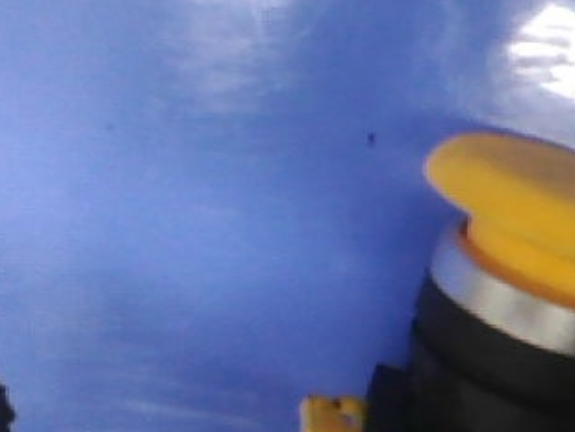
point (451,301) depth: 11 centimeters
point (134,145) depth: 14 centimeters
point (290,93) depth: 13 centimeters
